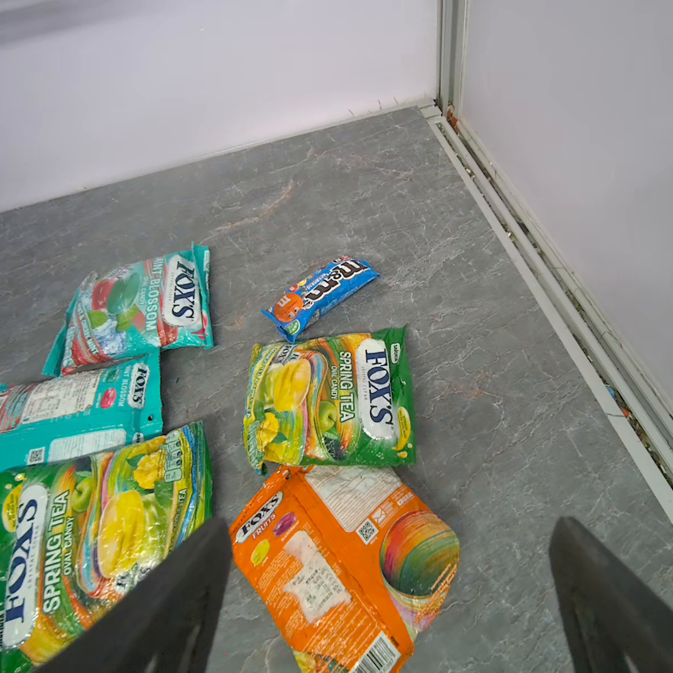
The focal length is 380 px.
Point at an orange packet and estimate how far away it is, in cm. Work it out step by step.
Location: (347, 554)
Opposite edges: (262, 487), (415, 638)
Size in pixels = sqrt((415 - 262)**2 + (638 - 487)**2) = 215 px
Physical size ~ 15.6 cm
Distance = focal length * physical size / size in pixels = 380 * 15.6 / 215 = 27.6 cm
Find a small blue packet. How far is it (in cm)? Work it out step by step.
Location: (347, 274)
Opposite edges: (276, 326), (362, 260)
Size in pixels = sqrt((362 - 276)**2 + (326 - 260)**2) = 108 px
Physical size ~ 11.0 cm
Distance = focal length * physical size / size in pixels = 380 * 11.0 / 108 = 38.7 cm
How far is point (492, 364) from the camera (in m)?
0.36
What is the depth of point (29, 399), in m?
0.34
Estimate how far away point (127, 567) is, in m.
0.27
